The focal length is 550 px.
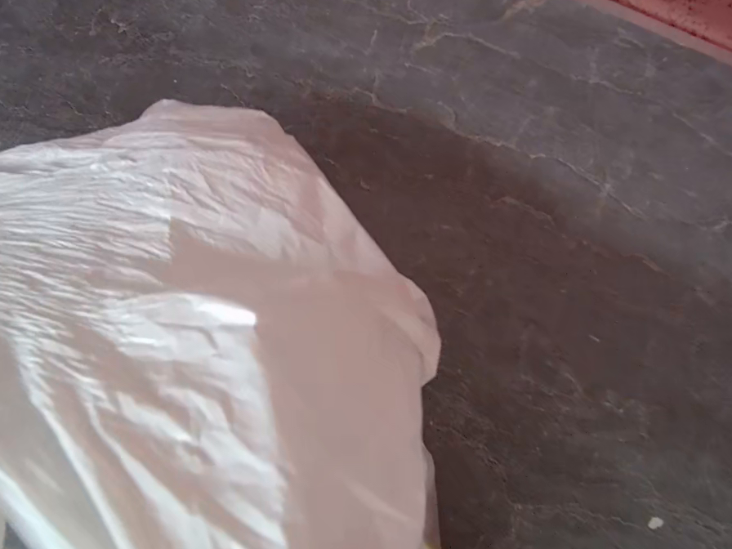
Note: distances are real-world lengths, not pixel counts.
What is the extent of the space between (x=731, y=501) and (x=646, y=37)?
0.969 feet

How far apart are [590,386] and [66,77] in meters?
0.447

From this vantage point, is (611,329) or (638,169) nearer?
(611,329)

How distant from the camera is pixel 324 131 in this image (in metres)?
0.411

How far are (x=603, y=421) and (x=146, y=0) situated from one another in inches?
18.24

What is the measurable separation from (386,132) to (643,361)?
0.710ft

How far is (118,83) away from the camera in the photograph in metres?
0.440

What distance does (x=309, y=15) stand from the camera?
1.503 feet

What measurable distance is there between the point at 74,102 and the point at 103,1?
0.333ft

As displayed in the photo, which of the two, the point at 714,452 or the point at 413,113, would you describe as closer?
the point at 714,452

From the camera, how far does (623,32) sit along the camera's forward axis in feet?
1.420

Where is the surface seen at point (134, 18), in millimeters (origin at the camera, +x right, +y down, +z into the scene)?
(-197, -201, 469)

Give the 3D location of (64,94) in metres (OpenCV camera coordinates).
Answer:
(-0.246, -0.136, 0.439)

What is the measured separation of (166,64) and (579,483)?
40.9 cm

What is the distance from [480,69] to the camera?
16.79 inches

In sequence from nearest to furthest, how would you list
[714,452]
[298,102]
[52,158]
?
[52,158], [714,452], [298,102]

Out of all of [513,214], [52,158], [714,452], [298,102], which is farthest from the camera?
[298,102]

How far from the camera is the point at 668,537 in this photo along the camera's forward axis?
11.61 inches

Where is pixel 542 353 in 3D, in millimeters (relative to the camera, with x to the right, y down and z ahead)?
(103, 45, 338)

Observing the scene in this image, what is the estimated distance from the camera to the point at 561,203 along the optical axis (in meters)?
0.379

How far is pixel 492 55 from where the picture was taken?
1.415 feet

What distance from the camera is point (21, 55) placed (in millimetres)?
459

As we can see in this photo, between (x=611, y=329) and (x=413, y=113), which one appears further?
(x=413, y=113)
